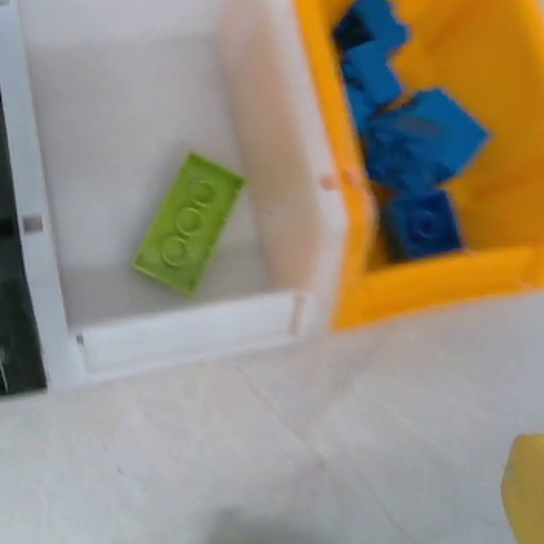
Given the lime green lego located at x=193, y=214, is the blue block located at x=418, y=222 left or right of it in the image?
right

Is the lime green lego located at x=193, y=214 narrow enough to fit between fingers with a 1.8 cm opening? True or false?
False

